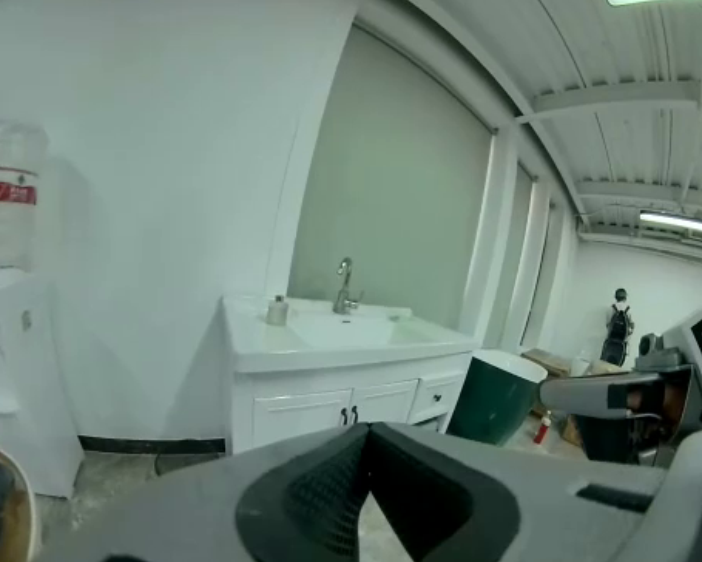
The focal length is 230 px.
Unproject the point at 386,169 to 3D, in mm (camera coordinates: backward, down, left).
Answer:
(-1382, -696, -212)

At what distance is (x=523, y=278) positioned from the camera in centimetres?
249.7

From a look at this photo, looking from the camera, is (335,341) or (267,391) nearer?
(267,391)

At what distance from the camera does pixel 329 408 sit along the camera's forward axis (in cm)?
62.5

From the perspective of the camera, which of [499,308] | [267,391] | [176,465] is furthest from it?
[499,308]

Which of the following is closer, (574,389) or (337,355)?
(574,389)

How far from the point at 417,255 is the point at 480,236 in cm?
85.0

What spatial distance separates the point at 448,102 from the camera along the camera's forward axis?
1.599m

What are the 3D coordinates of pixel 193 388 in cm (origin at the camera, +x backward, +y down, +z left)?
(-86.1, 45.5, 70.7)

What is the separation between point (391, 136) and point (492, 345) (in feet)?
8.145

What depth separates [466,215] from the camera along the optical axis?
1870mm

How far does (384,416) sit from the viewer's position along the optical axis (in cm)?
74.7

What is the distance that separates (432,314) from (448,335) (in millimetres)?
776

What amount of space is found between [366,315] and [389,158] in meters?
0.983

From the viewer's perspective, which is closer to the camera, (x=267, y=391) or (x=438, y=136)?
(x=267, y=391)

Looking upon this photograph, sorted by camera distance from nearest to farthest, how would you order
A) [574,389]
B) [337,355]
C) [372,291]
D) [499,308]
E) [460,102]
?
[574,389] < [337,355] < [372,291] < [460,102] < [499,308]

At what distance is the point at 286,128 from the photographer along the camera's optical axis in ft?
3.047

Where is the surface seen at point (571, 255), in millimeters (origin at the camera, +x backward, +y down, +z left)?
(-3271, -592, -3992)

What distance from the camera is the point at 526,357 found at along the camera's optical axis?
193.2 centimetres

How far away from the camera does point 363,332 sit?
3.686 feet

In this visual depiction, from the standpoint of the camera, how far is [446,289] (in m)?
1.848

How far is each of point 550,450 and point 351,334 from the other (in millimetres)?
1957

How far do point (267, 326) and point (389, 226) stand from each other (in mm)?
1014
